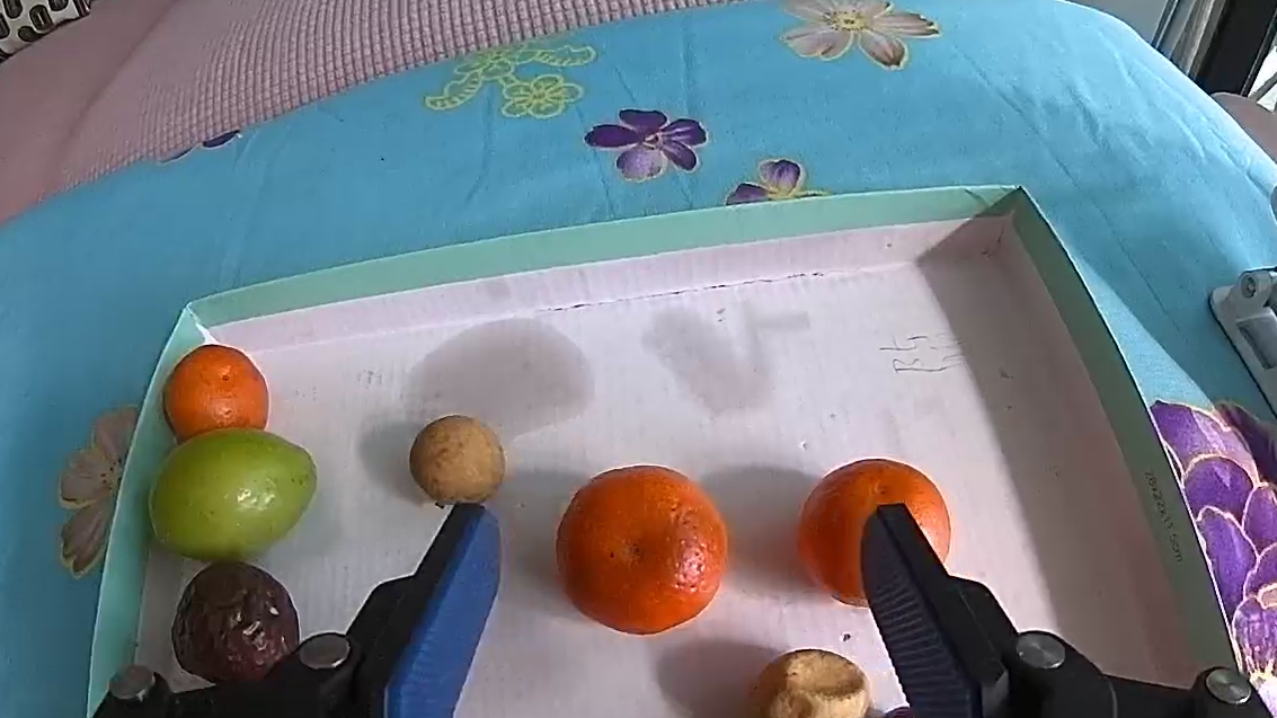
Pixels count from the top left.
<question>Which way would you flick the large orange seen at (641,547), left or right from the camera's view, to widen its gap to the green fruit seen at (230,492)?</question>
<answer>Right.</answer>
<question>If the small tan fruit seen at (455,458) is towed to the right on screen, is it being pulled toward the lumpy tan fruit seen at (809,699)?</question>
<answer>Yes.</answer>
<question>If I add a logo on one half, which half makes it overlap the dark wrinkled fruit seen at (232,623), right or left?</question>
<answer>Left.</answer>
